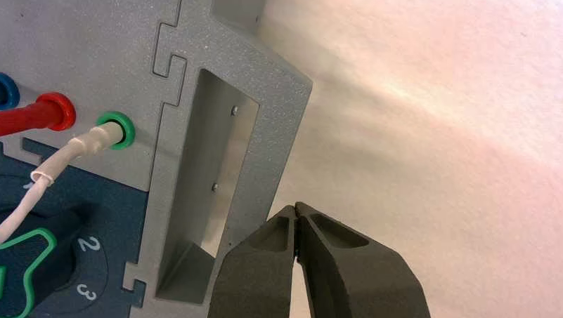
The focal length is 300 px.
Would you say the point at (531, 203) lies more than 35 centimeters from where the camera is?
No
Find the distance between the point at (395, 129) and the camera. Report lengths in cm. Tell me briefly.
Seen from the camera, the point at (395, 129) lies at a depth of 19.0 centimeters.
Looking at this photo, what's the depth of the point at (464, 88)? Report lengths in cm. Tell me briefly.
The distance between the lens and the point at (464, 88) is 17.7 centimeters.
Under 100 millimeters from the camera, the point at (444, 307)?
No
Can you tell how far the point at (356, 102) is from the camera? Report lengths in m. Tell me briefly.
The point at (356, 102) sits 0.188 meters from the camera.
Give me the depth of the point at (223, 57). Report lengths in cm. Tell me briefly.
The camera sees the point at (223, 57) at a depth of 10.5 centimeters.
